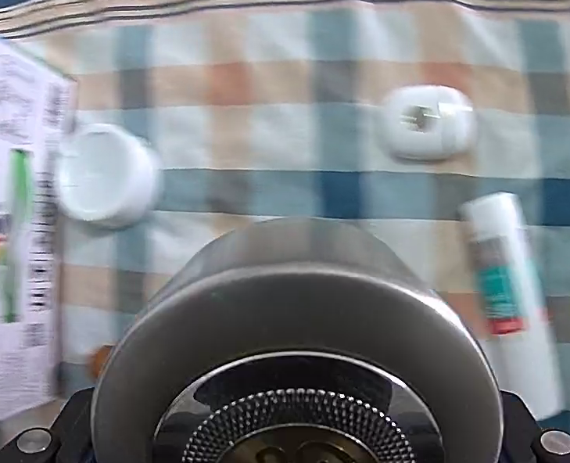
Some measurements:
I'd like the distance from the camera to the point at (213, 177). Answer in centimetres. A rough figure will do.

30 cm

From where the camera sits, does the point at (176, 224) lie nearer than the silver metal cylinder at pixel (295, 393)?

no

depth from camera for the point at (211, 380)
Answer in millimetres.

72 mm

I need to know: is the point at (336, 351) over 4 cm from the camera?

yes

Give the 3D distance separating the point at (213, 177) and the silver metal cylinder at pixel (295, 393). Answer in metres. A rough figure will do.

0.24 m

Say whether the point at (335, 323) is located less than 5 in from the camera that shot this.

yes

